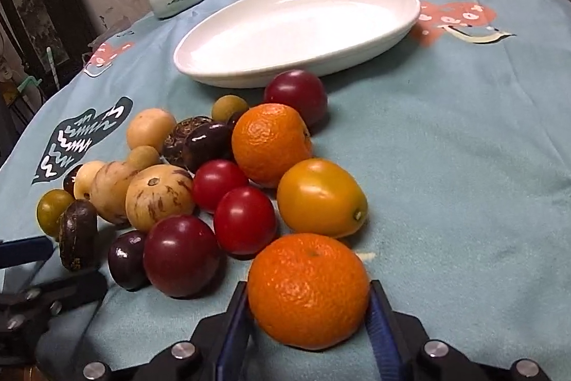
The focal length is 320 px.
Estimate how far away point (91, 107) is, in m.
0.348
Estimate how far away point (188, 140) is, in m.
0.178
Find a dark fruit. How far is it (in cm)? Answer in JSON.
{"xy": [125, 258], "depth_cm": 14.2}
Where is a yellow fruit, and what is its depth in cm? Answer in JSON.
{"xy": [319, 197], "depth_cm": 13.3}
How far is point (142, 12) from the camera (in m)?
1.205
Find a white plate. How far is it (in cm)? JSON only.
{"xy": [328, 25], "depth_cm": 29.7}
